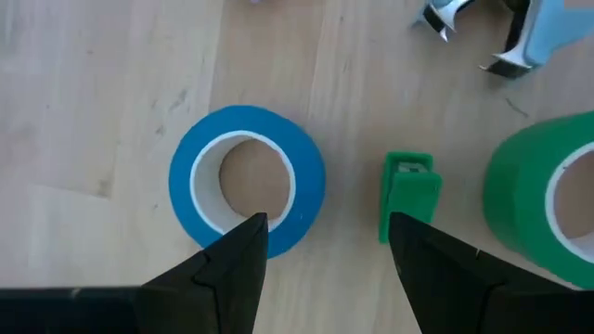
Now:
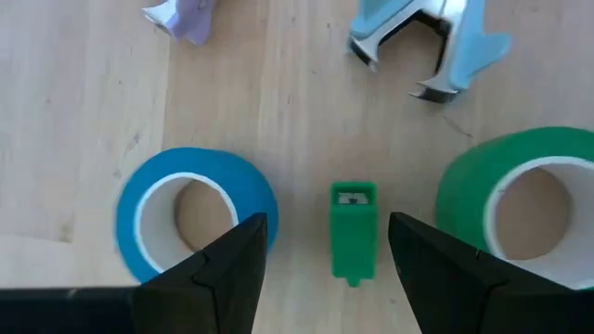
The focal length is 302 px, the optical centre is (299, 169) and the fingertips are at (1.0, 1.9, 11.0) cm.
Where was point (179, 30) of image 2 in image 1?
out of view
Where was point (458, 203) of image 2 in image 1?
[518, 177]
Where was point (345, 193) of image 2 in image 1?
[404, 162]
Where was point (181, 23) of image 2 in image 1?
out of view
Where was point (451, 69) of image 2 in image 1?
[529, 43]
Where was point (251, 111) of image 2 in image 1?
[304, 75]
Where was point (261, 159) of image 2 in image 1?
[313, 123]
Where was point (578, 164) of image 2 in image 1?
out of view
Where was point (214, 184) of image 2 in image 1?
[273, 144]
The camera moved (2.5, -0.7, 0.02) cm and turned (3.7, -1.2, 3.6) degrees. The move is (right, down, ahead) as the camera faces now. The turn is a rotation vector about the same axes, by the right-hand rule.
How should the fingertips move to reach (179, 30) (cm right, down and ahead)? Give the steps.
Match in image 1: out of view, so can't triangulate
Depth by eye ≈ 12.2 cm
Right of the camera = (x - centre x) * depth / focal length = (179 - 299) * 12.2 / 302 = -4.8 cm
Down from the camera = (y - centre y) * depth / focal length = (30 - 169) * 12.2 / 302 = -5.6 cm
Offset = (right, down, depth) - fingertips = (-4.8, -5.6, 12.2) - (1.0, 1.9, 11.0) = (-5.8, -7.5, 1.2) cm
If I closed now, would that point be between the fingertips? no
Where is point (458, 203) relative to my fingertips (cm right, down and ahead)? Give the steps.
Match in image 1: (518, 177)
Lens distortion: small
With the camera's turn undone = (518, 177) rotated by (-3.7, 1.2, -3.6) degrees = (529, 183)
Disparity in x = 529 - 458 = 71 px
Pixels from centre = 529 - 299 = 230 px
Depth = (focal length * move right - pixels from centre * move ahead) / disparity = (302 * 2.5 - 230 * 0.02) / 71 = (755 - 4.6) / 71 = 750.4 / 71 = 10.6 cm
Right of the camera = (x - centre x) * depth / focal length = (458 - 299) * 10.6 / 302 = 5.6 cm
Down from the camera = (y - centre y) * depth / focal length = (203 - 169) * 10.6 / 302 = 1.2 cm
Offset = (right, down, depth) - fingertips = (5.6, 1.2, 10.6) - (1.0, 1.9, 11.0) = (4.6, -0.7, -0.4) cm
If I closed now, would that point be between the fingertips? maybe
